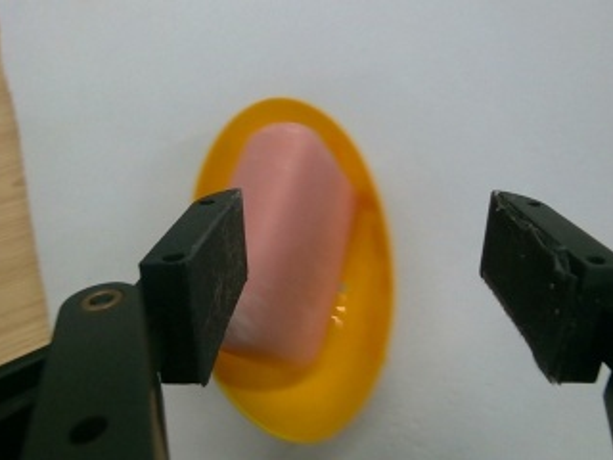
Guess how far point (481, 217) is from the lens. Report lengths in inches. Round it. 8 in.
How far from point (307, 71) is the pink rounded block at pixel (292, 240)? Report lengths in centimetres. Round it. 14 cm.
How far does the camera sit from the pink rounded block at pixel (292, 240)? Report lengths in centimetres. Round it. 14 cm.
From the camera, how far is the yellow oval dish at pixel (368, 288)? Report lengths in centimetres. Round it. 17 cm.
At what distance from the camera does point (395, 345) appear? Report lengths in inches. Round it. 7 in.
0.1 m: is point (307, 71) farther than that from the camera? Yes.
